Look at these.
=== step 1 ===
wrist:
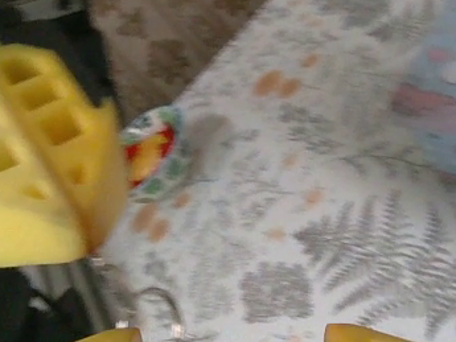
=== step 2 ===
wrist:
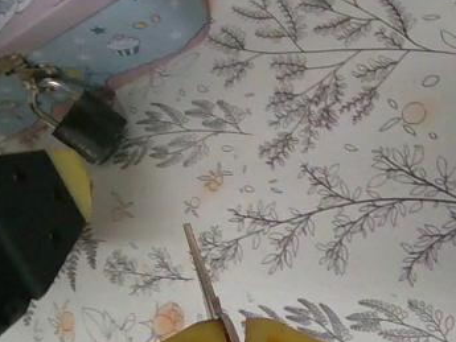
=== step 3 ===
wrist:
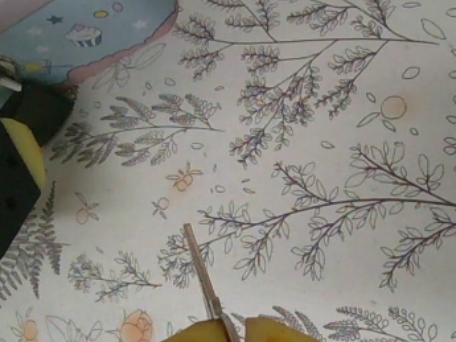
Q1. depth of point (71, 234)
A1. 26.4 centimeters

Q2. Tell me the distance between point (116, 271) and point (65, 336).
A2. 4.5 centimeters

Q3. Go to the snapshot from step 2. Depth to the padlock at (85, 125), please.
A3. 27.3 centimeters

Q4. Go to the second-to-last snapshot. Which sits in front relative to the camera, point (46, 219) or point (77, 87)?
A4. Point (46, 219)

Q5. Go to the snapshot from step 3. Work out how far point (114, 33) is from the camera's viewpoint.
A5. 24.1 centimeters

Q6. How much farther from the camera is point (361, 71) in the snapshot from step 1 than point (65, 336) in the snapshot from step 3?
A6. 23.1 centimeters

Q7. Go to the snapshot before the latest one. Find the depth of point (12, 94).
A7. 28.4 centimeters

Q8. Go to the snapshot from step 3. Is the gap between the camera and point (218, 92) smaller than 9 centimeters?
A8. No

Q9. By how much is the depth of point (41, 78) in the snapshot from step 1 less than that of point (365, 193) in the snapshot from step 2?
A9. 5.7 centimeters

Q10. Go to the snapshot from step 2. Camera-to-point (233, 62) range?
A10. 25.4 centimeters

